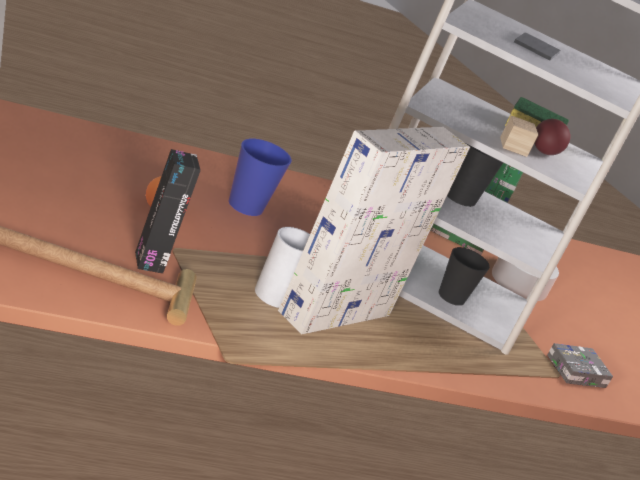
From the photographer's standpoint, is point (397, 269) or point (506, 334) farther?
point (506, 334)

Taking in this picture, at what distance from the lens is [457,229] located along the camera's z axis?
1883 millimetres

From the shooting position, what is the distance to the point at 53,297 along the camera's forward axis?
1614 mm

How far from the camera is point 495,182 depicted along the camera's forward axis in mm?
2142

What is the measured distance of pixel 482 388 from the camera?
1.81 meters

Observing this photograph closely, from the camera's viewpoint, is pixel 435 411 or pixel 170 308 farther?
pixel 435 411

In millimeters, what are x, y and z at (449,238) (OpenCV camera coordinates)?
(237, -3, 2208)

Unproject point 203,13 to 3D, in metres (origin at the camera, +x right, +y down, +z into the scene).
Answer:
(-0.526, -1.022, 5.450)

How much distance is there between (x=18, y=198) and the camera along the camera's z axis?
179.3cm

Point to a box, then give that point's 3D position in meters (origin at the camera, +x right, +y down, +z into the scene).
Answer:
[579, 365], at (0.415, 0.201, 1.931)

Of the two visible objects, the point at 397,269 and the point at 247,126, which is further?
the point at 247,126

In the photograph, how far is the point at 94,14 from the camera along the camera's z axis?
16.306 ft

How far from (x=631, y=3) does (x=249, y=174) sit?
65.7cm

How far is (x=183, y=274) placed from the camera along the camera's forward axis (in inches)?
68.04

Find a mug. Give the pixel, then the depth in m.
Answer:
(281, 265), 1.761 m

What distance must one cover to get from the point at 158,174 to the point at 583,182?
2.277 ft

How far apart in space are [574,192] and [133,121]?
2.70 m

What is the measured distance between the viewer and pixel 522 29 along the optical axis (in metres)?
1.90

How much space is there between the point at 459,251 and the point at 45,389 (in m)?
1.30
